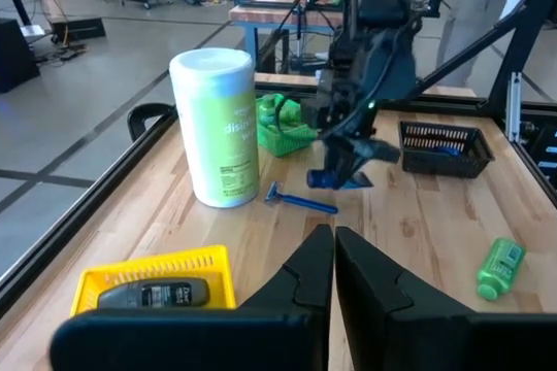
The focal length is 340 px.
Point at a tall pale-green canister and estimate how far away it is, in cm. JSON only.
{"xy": [216, 129], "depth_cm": 43.4}
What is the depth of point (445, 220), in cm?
51.8
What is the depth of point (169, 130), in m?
0.712
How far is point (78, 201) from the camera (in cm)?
50.9
